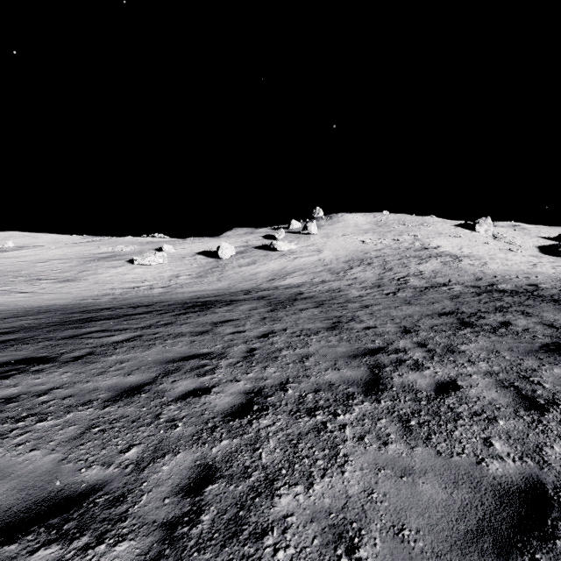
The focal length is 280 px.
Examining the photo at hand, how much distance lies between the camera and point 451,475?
2709mm

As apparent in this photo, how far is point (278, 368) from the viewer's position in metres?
5.62

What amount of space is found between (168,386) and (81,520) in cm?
263

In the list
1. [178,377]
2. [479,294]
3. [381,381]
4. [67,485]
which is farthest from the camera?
[479,294]

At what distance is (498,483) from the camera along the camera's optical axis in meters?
2.60

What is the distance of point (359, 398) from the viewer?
14.1 ft

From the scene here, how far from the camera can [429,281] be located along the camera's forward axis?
19906 millimetres

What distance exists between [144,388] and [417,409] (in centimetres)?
440

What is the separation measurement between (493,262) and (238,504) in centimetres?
3269

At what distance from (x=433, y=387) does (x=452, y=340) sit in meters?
3.13

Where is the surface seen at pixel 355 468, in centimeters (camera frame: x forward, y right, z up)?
(284, 76, -190)

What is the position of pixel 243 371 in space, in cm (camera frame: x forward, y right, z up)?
(554, -74, -179)

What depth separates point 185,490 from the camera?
2627mm

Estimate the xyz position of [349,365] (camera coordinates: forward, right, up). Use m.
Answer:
(5.62, 1.38, -1.71)

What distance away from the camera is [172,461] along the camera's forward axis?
3025 millimetres

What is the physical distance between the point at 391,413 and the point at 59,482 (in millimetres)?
3860

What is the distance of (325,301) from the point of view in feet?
46.9

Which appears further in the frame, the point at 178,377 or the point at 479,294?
the point at 479,294

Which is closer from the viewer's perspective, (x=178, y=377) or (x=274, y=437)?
(x=274, y=437)

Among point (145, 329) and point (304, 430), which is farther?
point (145, 329)

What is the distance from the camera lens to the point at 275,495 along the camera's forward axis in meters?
2.54

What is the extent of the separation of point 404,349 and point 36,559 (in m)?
6.47

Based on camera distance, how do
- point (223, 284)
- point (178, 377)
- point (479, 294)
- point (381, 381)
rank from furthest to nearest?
point (223, 284) → point (479, 294) → point (178, 377) → point (381, 381)
